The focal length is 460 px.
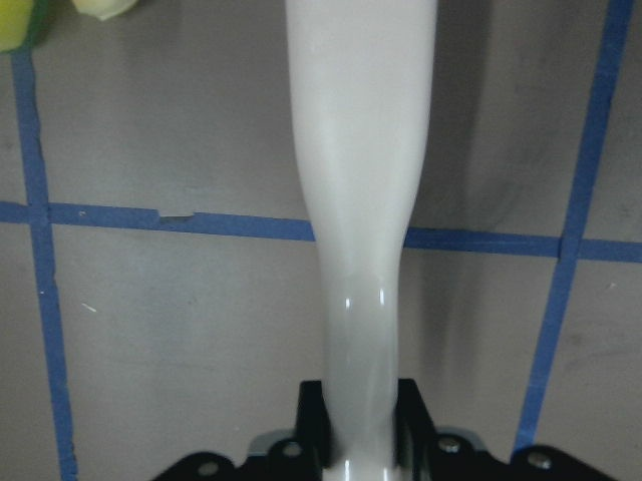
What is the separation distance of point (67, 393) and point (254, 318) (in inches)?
4.26

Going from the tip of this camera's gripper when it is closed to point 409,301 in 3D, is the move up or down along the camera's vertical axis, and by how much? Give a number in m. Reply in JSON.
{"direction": "up", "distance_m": 0.029}

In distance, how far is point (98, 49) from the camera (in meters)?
0.191

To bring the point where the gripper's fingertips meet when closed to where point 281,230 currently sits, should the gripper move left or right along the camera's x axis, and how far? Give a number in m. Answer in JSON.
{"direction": "left", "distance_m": 0.032}

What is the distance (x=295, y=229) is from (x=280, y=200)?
0.015 meters

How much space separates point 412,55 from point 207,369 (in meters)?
0.186

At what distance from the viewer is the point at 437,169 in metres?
0.206

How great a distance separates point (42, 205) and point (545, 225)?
0.230 metres

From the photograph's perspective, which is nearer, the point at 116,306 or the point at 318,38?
the point at 318,38

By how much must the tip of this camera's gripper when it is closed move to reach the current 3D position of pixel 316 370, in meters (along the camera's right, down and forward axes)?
(-0.016, 0.008, 0.076)

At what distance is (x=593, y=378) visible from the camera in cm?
23.7

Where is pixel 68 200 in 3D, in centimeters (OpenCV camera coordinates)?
(-11.7, -1.7, 21.0)

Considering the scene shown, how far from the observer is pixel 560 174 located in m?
0.206

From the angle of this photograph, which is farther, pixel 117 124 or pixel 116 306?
pixel 116 306

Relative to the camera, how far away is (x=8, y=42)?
17.5cm

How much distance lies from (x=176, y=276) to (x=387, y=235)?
13.6 cm

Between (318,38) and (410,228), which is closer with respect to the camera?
(318,38)

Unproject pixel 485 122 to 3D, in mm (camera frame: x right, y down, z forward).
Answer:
(68, -50, 200)

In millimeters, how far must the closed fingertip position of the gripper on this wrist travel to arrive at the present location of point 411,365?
82

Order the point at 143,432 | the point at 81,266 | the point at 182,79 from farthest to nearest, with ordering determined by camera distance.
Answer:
the point at 143,432 > the point at 81,266 > the point at 182,79

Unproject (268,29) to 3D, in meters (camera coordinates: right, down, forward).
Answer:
(-0.024, -0.085, 0.189)

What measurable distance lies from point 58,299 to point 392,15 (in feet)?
0.667

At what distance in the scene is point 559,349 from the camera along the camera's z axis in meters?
0.232

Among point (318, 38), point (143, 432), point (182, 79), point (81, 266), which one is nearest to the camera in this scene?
point (318, 38)

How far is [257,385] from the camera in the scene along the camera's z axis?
0.238 metres

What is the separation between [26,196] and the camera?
0.209 metres

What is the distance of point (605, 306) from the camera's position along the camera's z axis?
225 mm
